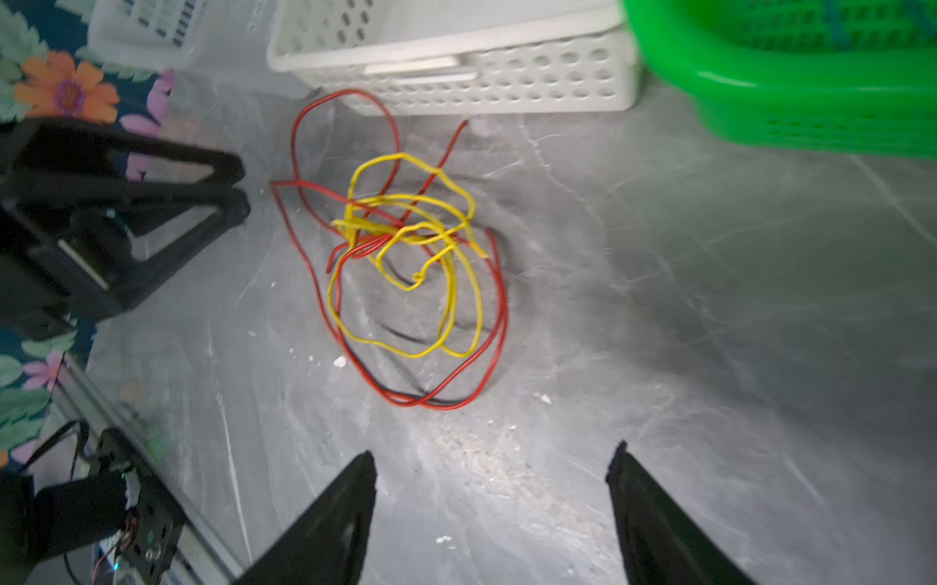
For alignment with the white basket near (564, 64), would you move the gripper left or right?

I'm going with right.

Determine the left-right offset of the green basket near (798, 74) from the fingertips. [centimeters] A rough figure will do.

9 cm to the right, approximately.

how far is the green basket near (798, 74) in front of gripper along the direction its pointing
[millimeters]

The green basket near (798, 74): 48 mm.

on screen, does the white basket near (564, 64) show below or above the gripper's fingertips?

In the picture, the white basket near (564, 64) is above the gripper's fingertips.

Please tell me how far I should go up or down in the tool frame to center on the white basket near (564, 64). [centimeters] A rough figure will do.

The gripper should go 11 cm up.

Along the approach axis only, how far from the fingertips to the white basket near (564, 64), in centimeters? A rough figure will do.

13 cm more.

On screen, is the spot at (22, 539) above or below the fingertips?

The spot at (22, 539) appears below the fingertips in the camera image.

